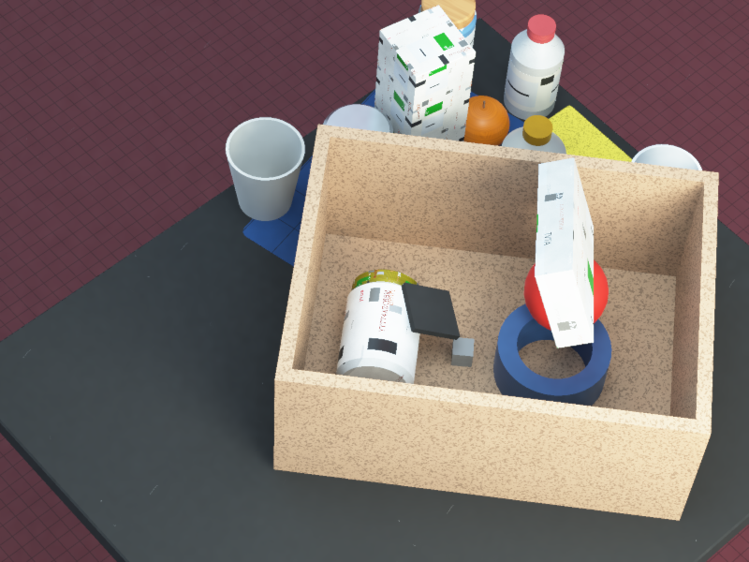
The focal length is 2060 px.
From where the picture was taken, the box @ (425, 76) is about 2.05m away.
A string stretched from the spot at pixel (321, 113) to the box @ (425, 76) would measure 1.04m.
The z-distance from the camera to the bottle @ (534, 69) is 2.21m.
Checking the tile @ (430, 311) against the spot at pixel (156, 0), the farther from the camera turns out to be the spot at pixel (156, 0).
In camera coordinates, the block @ (462, 352) has a depth of 2.08m.
